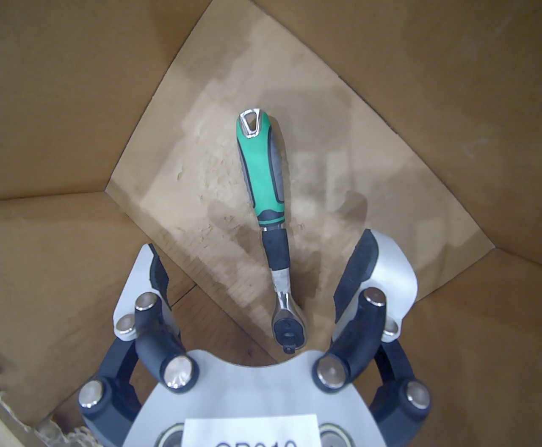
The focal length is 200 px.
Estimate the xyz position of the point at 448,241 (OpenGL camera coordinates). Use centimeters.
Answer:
(14.5, -1.7, -15.7)

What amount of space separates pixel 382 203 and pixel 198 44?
0.638ft

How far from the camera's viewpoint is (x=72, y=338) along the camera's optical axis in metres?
0.120

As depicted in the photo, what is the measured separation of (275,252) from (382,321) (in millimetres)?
96

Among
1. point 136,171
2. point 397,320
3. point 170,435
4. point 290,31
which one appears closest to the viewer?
point 170,435

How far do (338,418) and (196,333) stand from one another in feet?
0.501

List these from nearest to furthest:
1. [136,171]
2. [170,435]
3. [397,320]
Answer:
[170,435]
[397,320]
[136,171]

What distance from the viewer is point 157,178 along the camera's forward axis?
19.3 centimetres

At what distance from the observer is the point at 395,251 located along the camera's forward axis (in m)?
0.089

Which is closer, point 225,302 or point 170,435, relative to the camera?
point 170,435

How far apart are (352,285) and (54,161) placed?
0.724ft

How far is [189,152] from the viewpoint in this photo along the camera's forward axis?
181mm

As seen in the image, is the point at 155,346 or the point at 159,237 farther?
the point at 159,237

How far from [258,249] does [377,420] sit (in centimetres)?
14.2

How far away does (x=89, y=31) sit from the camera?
0.102 m

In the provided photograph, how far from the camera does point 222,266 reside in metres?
0.202

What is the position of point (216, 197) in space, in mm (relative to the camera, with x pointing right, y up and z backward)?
(-46, 21, -186)

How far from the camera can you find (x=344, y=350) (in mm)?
64

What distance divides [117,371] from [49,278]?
0.116 metres

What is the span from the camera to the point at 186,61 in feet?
0.525

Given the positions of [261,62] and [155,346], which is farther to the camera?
[261,62]

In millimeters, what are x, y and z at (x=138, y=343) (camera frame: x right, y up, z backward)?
(-43, -41, -67)

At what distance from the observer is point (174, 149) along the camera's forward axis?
183 millimetres
